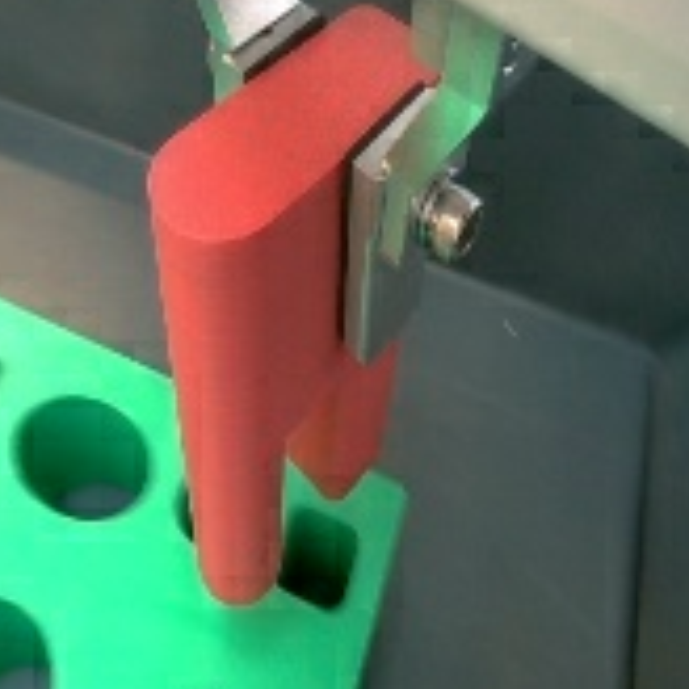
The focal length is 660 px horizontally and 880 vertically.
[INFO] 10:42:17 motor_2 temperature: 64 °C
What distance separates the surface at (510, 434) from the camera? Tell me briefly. About 32.3 cm from the camera.
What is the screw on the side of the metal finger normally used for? A screw is normally used to fasten parts together.
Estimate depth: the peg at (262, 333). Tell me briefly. About 11.7 cm from the camera.
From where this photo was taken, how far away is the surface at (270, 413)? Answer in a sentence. It's 13.2 cm away.
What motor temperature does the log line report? 64 °C
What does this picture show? A gripper is holding a red two-pronged piece above a green board with holes in it.
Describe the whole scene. Metal gripper fingers hold a red piece with a rounded top and two prongs pointing down. Below it is a bright green board with round holes and a squarish hole. The surfaces around them are mostly dark grey.
